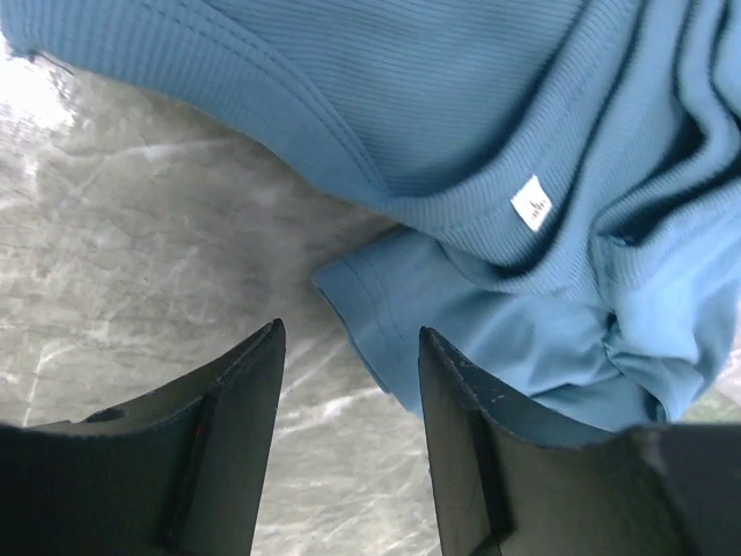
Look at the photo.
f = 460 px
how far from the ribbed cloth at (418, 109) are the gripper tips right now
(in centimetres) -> about 7.2 centimetres
